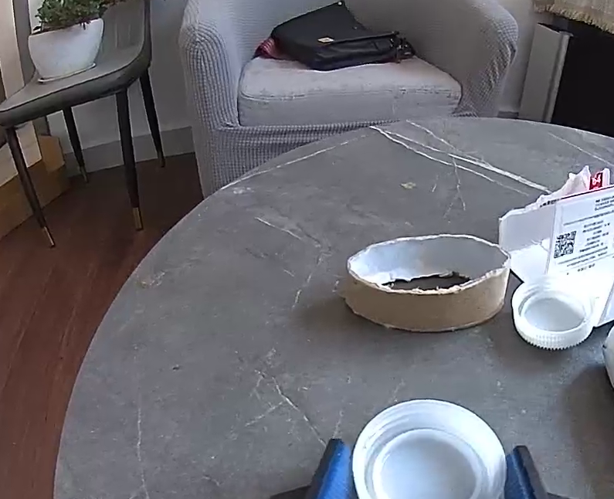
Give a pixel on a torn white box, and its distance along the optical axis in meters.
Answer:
(602, 242), 0.167 meters

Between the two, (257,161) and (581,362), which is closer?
(581,362)

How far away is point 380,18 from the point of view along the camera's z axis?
1215 millimetres

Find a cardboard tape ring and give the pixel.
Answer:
(428, 283)

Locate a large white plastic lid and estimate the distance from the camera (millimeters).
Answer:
(428, 482), 111 millimeters

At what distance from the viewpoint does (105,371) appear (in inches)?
6.28

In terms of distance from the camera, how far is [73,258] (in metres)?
1.190

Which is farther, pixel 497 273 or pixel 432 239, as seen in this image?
pixel 432 239

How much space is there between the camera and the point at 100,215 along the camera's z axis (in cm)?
135.7

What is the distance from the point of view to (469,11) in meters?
0.922

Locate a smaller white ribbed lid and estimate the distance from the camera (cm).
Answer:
(553, 312), 15.6 cm

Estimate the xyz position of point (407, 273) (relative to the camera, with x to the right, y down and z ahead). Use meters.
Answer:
(0.039, 0.009, 0.180)

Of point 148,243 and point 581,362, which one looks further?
point 148,243

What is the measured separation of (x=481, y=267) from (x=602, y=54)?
1.467 m

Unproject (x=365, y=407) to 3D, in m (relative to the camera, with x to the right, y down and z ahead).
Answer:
(0.017, 0.048, 0.138)

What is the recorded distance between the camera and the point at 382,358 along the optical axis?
6.05 inches

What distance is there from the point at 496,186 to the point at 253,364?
0.171 meters

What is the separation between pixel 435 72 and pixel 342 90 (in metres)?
0.249

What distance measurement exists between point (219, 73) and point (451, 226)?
2.614 ft

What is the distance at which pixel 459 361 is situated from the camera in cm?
14.9

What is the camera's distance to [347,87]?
0.953 m
